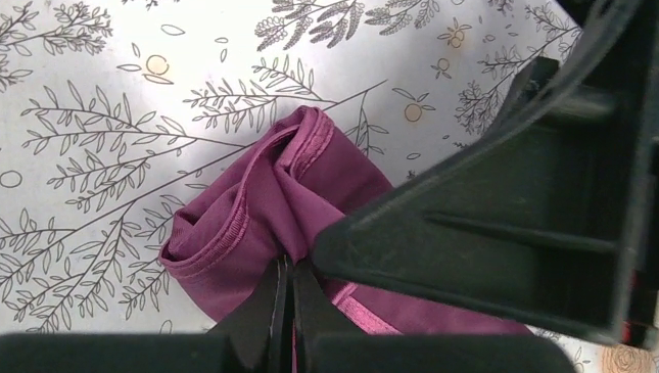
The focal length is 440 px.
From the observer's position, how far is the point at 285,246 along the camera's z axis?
0.457 feet

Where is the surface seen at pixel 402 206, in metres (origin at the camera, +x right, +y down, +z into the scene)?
(0.020, 0.006, 0.128)

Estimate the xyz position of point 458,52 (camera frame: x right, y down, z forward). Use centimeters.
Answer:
(5.8, -6.1, 20.8)

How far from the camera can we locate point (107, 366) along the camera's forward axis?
31 mm

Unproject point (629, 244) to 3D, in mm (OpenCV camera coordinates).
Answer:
(72, 14, 109)

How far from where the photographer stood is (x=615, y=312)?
107 mm

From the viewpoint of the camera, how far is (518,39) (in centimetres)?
22.3

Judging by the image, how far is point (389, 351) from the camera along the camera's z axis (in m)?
0.033

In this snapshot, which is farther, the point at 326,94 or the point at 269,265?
the point at 326,94

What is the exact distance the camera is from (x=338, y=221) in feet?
0.427

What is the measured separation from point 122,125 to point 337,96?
84 millimetres

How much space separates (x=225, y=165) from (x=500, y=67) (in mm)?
140

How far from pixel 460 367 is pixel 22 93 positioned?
0.159 m

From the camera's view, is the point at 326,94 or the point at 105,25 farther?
the point at 326,94

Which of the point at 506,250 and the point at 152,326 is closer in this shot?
the point at 506,250

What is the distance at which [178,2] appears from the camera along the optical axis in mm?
159

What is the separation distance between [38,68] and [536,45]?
8.62 inches

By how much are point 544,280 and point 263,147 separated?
0.094 m

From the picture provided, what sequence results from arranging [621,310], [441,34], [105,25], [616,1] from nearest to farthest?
[621,310]
[616,1]
[105,25]
[441,34]

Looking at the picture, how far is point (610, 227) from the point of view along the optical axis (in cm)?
11.4

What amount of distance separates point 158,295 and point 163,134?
0.058m

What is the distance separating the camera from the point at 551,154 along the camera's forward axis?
127mm

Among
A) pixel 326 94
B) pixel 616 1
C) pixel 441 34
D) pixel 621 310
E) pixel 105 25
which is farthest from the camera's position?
pixel 441 34
